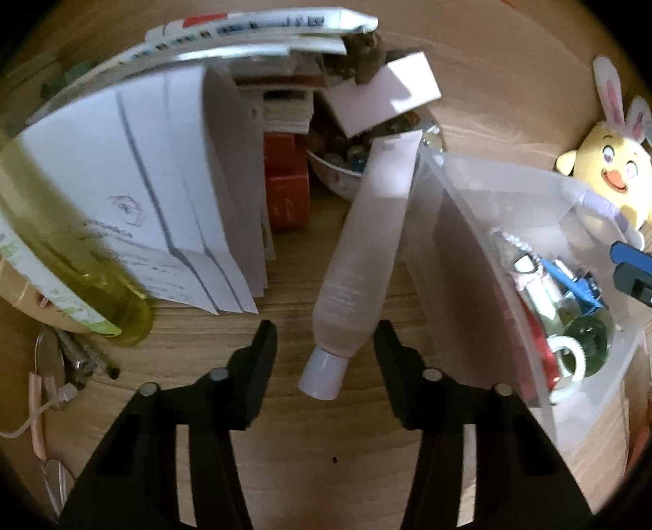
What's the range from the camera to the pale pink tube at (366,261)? 0.105 m
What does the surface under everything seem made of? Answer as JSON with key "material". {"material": "wood"}
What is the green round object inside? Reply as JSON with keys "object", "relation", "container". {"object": "green round object", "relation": "in", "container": "clear bin"}
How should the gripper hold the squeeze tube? Grip it gently around the body so the contents aren't squeezed out.
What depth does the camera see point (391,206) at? 0.111 m
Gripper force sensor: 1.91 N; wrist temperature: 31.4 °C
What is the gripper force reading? The gripper force sensor reads 1.91 N.
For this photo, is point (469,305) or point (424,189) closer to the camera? point (469,305)
